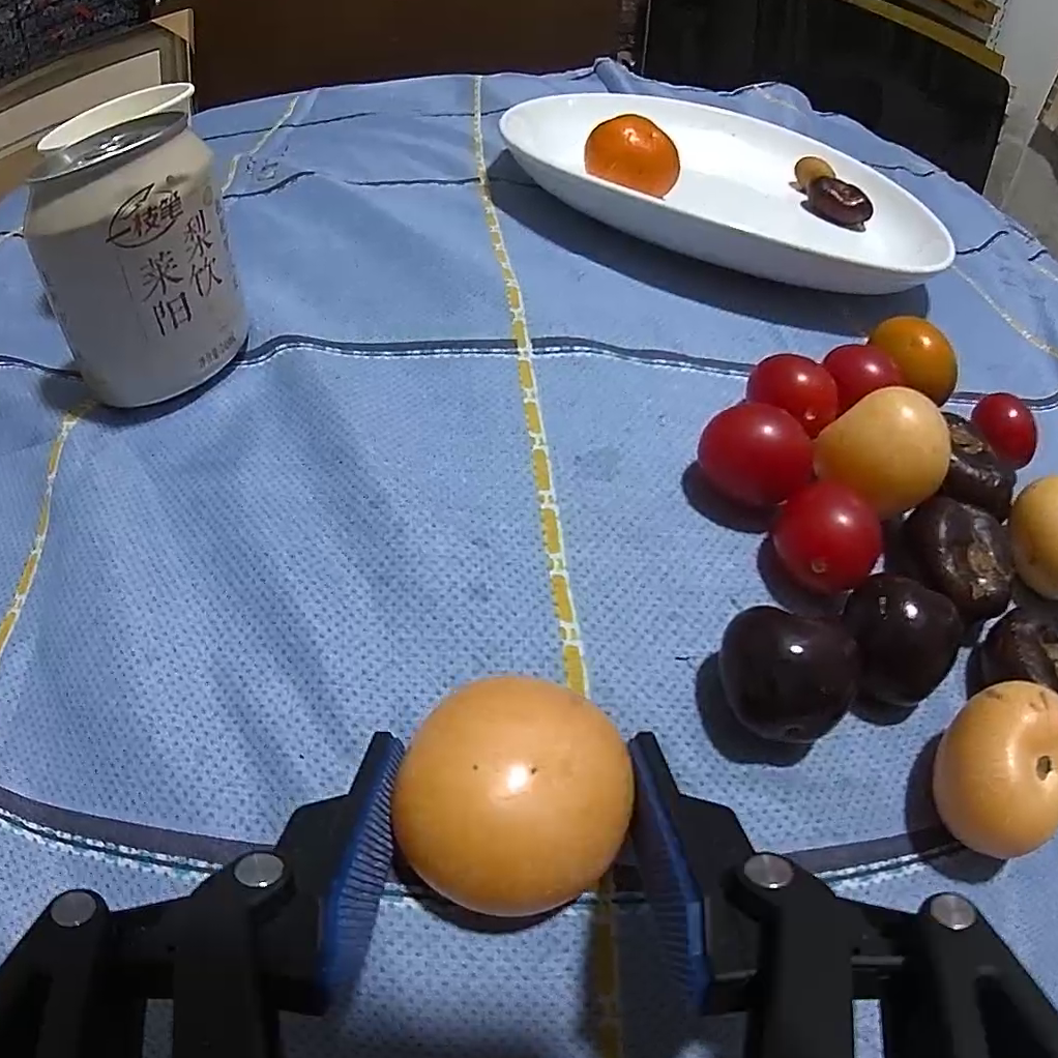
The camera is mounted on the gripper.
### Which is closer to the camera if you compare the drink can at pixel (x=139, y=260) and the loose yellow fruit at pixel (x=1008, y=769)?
the loose yellow fruit

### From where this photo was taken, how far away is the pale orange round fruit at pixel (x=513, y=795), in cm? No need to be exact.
10 centimeters

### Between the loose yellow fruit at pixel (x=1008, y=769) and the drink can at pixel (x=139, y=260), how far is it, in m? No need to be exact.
0.25 meters

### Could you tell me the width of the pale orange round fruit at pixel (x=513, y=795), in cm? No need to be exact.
4 centimeters

